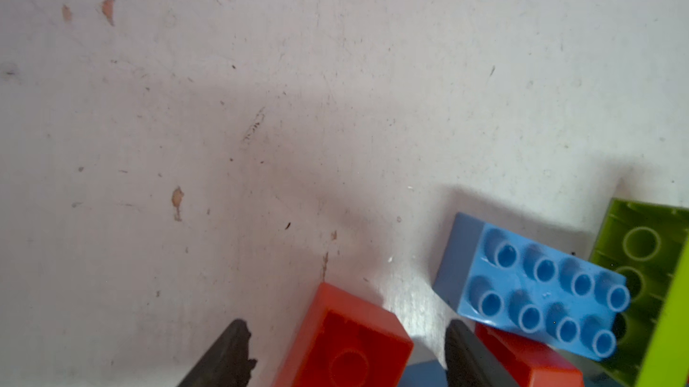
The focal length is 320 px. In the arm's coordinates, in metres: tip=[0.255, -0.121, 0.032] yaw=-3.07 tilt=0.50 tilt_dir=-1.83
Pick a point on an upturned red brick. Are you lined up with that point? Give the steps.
Upturned red brick: at (337, 372)
Spot straight below the gripper: (338, 325)
Offset right in the picture ≈ -0.001 m
Offset up in the picture ≈ -0.012 m
Picture right, in the arm's axes = (cos(yaw), sin(yaw)) = (cos(-3.07), sin(-3.07)) = (-0.997, -0.072)
Picture up, in the arm's axes = (-sin(yaw), cos(yaw)) = (0.072, -0.997)
Move = offset right × picture right + offset up × picture up = -0.001 × (-0.997, -0.072) + (-0.012) × (0.072, -0.997) = (0.000, 0.012) m
Target = tip + move = (0.255, -0.121) + (0.000, 0.012) = (0.255, -0.109) m
Distance to move = √(0.000² + 0.012²) = 0.012 m
Lined up (within 0.02 m)? 0.012 < 0.02, so yes
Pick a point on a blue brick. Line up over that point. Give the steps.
Blue brick: at (529, 289)
Spot straight below the gripper: (338, 325)
Offset right in the picture ≈ 0.069 m
Offset up in the picture ≈ 0.007 m
Picture right, in the arm's axes = (cos(yaw), sin(yaw)) = (cos(-3.07), sin(-3.07)) = (-0.997, -0.072)
Picture up, in the arm's axes = (-sin(yaw), cos(yaw)) = (0.072, -0.997)
Move = offset right × picture right + offset up × picture up = 0.069 × (-0.997, -0.072) + 0.007 × (0.072, -0.997) = (-0.068, -0.012) m
Target = tip + move = (0.255, -0.121) + (-0.068, -0.012) = (0.187, -0.133) m
Distance to move = √((-0.068)² + (-0.012)²) = 0.069 m
Already lined up (within 0.02 m)? 0.069 ≥ 0.02, so no
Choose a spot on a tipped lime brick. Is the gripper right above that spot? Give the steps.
Tipped lime brick: at (666, 299)
Spot straight below the gripper: (338, 325)
Offset right in the picture ≈ 0.113 m
Offset up in the picture ≈ 0.006 m
Picture right, in the arm's axes = (cos(yaw), sin(yaw)) = (cos(-3.07), sin(-3.07)) = (-0.997, -0.072)
Picture up, in the arm's axes = (-sin(yaw), cos(yaw)) = (0.072, -0.997)
Move = offset right × picture right + offset up × picture up = 0.113 × (-0.997, -0.072) + 0.006 × (0.072, -0.997) = (-0.112, -0.014) m
Target = tip + move = (0.255, -0.121) + (-0.112, -0.014) = (0.143, -0.135) m
Distance to move = √((-0.112)² + (-0.014)²) = 0.113 m
Lined up (within 0.02 m)? 0.113 ≥ 0.02, so no
